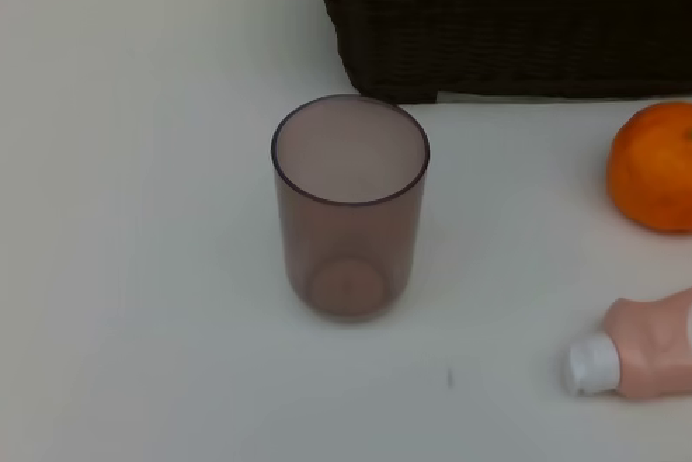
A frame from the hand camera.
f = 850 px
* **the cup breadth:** 0.06 meters
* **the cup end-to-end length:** 0.11 meters
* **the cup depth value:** 0.36 meters
